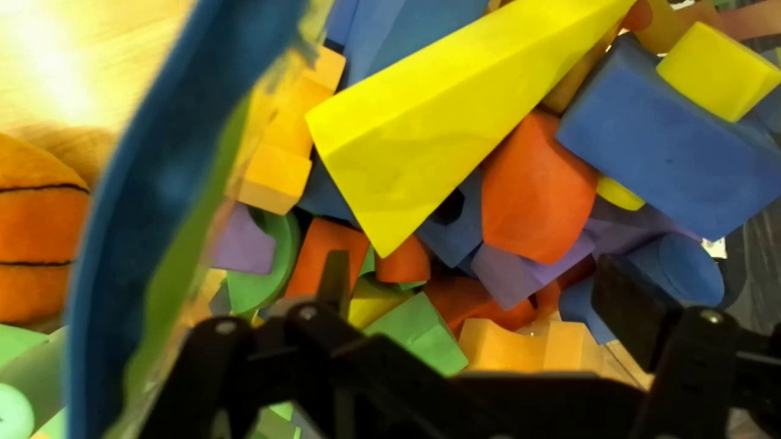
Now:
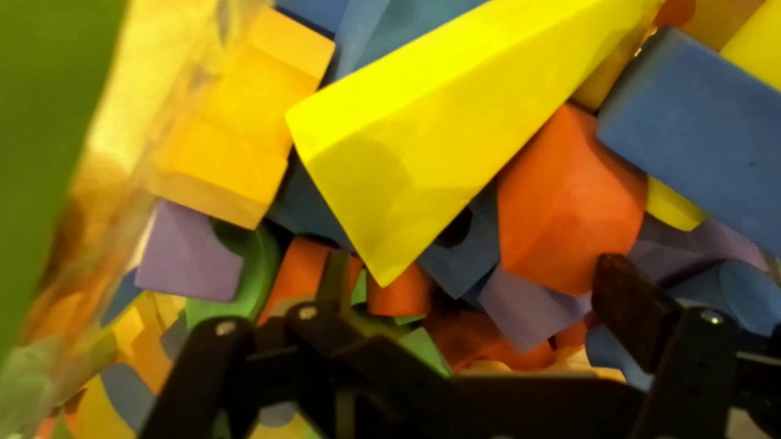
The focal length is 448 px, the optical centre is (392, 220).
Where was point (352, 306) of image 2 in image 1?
[362, 275]
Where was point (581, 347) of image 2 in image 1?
[555, 306]
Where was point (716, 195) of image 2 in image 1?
[647, 183]
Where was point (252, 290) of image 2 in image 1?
[281, 264]
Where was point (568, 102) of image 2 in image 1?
[536, 110]
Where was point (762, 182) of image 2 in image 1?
[681, 172]
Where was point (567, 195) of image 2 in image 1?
[534, 184]
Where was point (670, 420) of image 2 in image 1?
on the gripper
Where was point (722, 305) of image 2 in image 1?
[661, 268]
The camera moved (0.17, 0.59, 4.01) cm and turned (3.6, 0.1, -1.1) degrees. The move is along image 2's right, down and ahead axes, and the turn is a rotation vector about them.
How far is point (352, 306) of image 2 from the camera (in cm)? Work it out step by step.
Same point in image 1: (362, 275)
Lens distortion: small
With the camera's turn undone = (362, 275) rotated by (-3.6, -0.1, 1.1) degrees = (360, 303)
Parallax in x = 360 - 352 = 8 px, too small to triangulate
Estimated depth ~ 25.4 cm
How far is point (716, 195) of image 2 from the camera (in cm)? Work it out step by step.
Same point in image 1: (647, 183)
Lens distortion: small
With the camera's turn undone = (647, 183) rotated by (-3.6, -0.1, 1.1) degrees = (646, 216)
Parallax in x = 646 - 716 = -70 px
Pixels from centre = 646 - 392 = 254 px
Depth = (focal length * move right - pixels from centre * move ahead) / parallax = (448 * 0.17 - 254 * 4.01) / (-70) = (76.16 - 1018.54) / (-70) = -942.38 / (-70) = 13.5 cm
